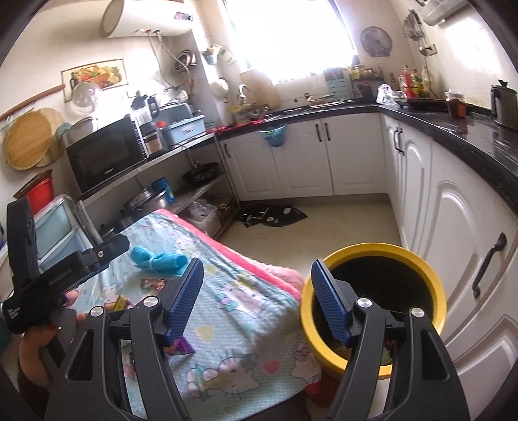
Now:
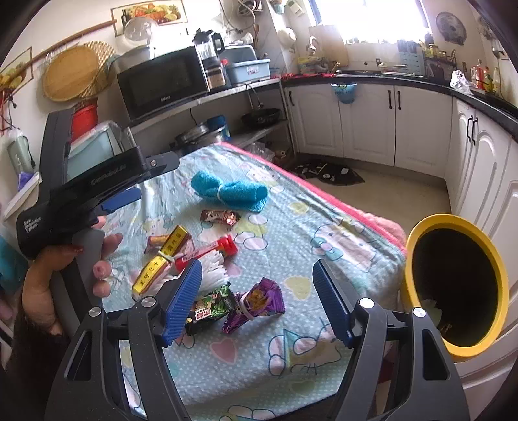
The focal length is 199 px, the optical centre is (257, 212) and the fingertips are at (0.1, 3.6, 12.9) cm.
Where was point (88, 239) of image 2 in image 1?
[63, 318]
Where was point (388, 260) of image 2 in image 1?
[277, 305]
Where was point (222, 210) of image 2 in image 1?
[155, 278]
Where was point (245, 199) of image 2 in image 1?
[170, 267]
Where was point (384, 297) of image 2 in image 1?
[280, 334]
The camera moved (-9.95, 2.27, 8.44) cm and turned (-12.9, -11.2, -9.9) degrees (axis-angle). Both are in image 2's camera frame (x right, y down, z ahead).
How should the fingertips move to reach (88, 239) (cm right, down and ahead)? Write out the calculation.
Same point in image 1: (63, 318)
Lens distortion: too large to triangulate
Depth by eye: about 12.6 cm
Right of the camera: about -14.8 cm
Down from the camera: about 2.3 cm
Offset = (right, down, depth) - fingertips = (-14.8, 2.3, 12.6) - (0.1, 3.6, 12.9) = (-14.9, -1.3, -0.3) cm
Would closing now pinch that exact spot? no
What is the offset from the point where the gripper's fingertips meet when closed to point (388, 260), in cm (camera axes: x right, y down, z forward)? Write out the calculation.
Same point in image 1: (277, 305)
Lens distortion: too large to triangulate
Depth by eye: about 20.5 cm
Right of the camera: about 16.5 cm
Down from the camera: about 5.9 cm
Offset = (right, down, depth) - fingertips = (16.5, 5.9, 20.5) - (0.1, 3.6, 12.9) = (16.4, 2.3, 7.6) cm
Would closing now pinch that exact spot? no
